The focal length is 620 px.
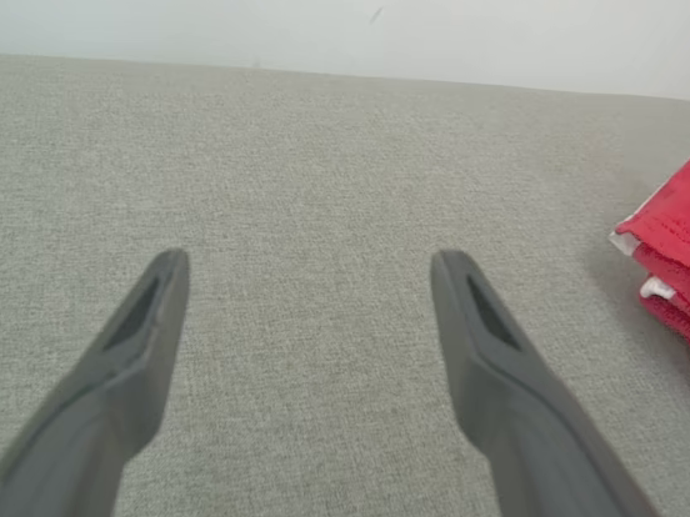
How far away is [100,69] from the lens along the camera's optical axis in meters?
0.40

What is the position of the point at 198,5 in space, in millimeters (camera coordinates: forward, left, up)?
(559, 141, 243)

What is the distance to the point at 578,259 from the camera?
0.34 meters

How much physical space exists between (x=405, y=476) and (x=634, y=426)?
112 millimetres

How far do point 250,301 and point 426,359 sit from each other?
0.08 metres

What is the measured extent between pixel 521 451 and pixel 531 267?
26.4 cm

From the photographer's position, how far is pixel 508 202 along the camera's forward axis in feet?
1.21

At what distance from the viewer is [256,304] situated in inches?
10.31

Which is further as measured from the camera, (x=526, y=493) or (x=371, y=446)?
(x=371, y=446)

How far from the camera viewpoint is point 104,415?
0.254 feet

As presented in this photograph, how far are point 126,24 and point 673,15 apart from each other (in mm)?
644

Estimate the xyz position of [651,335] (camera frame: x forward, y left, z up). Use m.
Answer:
(0.317, -0.152, -0.038)

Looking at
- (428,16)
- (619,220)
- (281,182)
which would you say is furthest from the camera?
(428,16)

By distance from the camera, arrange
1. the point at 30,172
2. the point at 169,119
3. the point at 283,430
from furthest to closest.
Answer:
the point at 169,119 → the point at 30,172 → the point at 283,430

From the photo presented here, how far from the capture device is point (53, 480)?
6.8 centimetres

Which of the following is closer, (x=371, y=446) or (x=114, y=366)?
(x=114, y=366)

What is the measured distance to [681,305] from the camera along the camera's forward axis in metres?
0.30

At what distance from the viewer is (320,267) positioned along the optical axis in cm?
28.6

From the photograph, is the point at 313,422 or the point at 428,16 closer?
the point at 313,422

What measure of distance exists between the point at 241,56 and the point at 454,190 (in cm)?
33.9

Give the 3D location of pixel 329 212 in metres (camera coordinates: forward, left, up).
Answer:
(0.317, 0.009, 0.024)

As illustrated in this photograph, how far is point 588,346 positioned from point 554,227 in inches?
3.38

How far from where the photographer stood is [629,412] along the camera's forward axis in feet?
0.92
